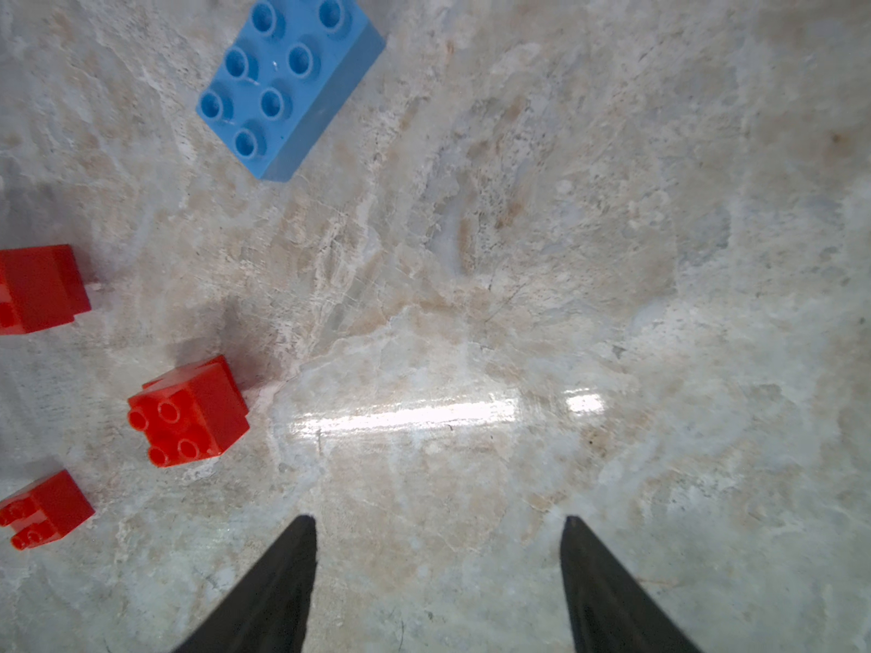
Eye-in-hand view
TCP correction for the longer red block at (11,291) = Left 173 mm; up 35 mm.
fingertips → the square red lego brick at (189,411) = 116 mm.
the longer blue plastic brick at (301,55) left-right offset from the fingertips = Left 48 mm.
Tool tip up/down in camera frame to the longer blue plastic brick at (301,55) = Up.
the longer blue plastic brick at (301,55) depth along approach from the jaw tips = 82 mm.
